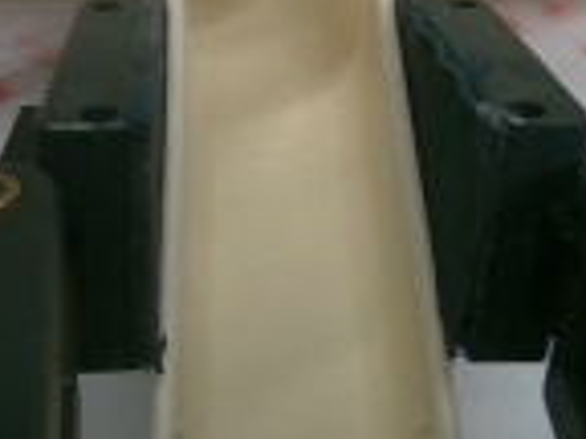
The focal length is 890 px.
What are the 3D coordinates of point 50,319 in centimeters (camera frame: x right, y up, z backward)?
(-1.6, -0.7, -6.0)

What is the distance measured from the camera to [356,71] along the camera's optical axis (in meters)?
0.103

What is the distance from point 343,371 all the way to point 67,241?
1.33 inches

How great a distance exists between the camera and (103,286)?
77mm

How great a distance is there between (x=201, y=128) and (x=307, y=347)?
2.8cm

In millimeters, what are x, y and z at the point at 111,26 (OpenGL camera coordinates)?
(-19, 20, -91)

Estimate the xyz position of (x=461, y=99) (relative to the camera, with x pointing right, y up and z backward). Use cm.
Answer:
(1.5, 1.1, -8.0)

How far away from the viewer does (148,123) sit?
7.4 centimetres

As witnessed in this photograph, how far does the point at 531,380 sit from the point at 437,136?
1.89 inches

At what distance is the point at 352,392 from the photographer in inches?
3.67

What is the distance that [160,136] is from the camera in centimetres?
8.0

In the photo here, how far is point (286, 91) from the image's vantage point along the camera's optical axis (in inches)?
4.04

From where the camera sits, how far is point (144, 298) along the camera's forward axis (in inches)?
3.08

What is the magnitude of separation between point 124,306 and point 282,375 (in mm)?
22

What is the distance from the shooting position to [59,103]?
7.6 cm

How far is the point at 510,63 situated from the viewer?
0.083 metres

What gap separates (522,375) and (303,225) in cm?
4.1
